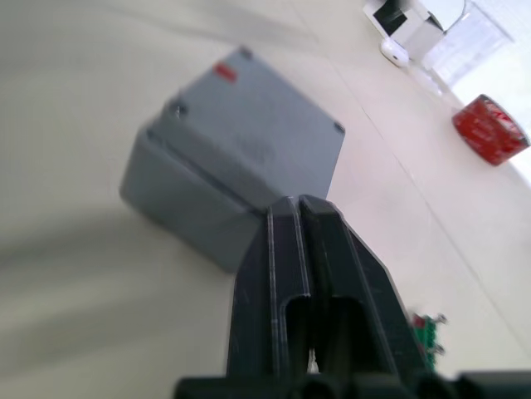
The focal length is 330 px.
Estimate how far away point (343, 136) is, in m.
0.17
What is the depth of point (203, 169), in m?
0.12
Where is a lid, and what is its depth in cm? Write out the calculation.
Position in the image: (250, 134)
Edge pixels: (192, 83), (326, 192)
Apparent size = sqrt((326 - 192)**2 + (192 - 83)**2) = 173 px
Physical size ~ 6.7 cm
Depth = focal length * physical size / apparent size = 330 * 6.7 / 173 = 12.8 cm
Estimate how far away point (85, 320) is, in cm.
11.1
